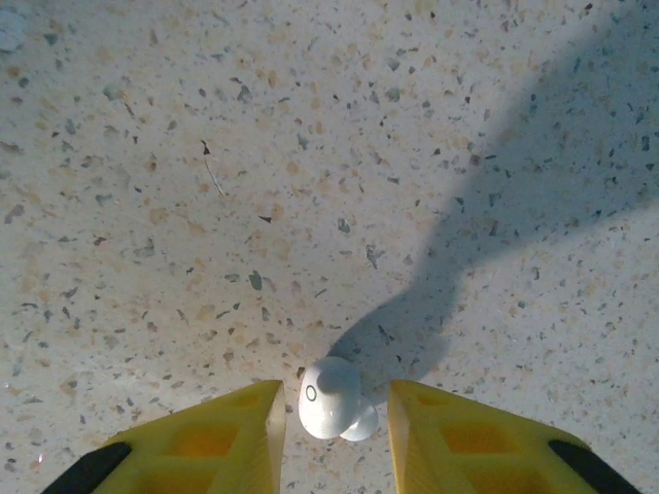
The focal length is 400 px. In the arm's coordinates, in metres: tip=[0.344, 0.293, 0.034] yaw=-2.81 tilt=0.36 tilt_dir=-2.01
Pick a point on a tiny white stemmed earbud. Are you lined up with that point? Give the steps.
Tiny white stemmed earbud: at (327, 402)
Where the gripper would land: (328, 383)
Error right in the image ≈ 0.000 m
Error up in the image ≈ -0.004 m
Image right, in the arm's axes = (cos(yaw), sin(yaw)) = (cos(-2.81), sin(-2.81)) = (-0.946, -0.326)
Image up, in the arm's axes = (-sin(yaw), cos(yaw)) = (0.326, -0.946)
Move = error right × image right + error up × image up = 0.000 × (-0.946, -0.326) + (-0.004) × (0.326, -0.946) = (-0.001, 0.004) m
New position = tip + move = (0.344, 0.293) + (-0.001, 0.004) = (0.343, 0.297) m
Distance to move = √((-0.001)² + 0.004²) = 0.004 m
Lined up (within 0.02 m)? 0.004 < 0.02, so yes
